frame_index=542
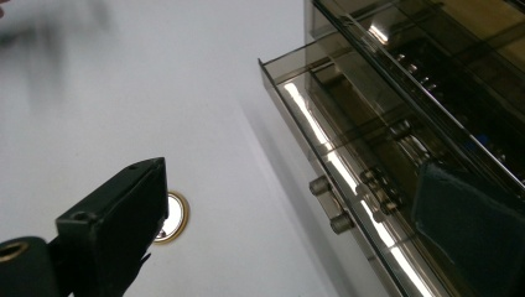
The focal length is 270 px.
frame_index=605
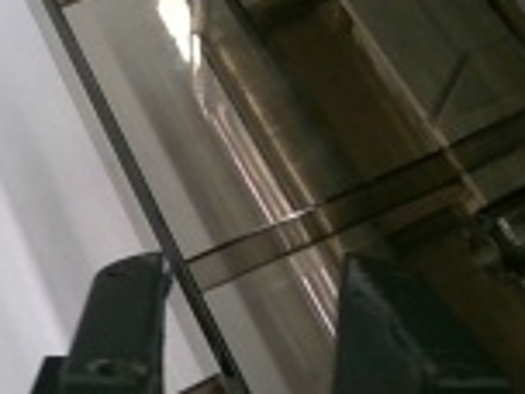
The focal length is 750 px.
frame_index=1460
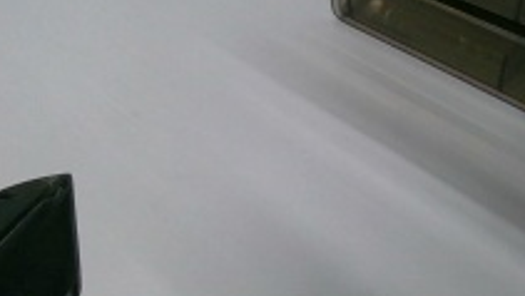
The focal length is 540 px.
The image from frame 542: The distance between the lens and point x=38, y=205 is 10.0 inches.
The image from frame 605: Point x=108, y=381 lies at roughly 2.7 inches from the camera.
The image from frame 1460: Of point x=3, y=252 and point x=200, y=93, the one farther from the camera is point x=200, y=93.
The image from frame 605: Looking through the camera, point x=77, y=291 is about 6.8 inches away.
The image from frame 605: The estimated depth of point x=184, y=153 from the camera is 7.5 inches.
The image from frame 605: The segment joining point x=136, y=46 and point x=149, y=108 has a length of 0.8 inches.
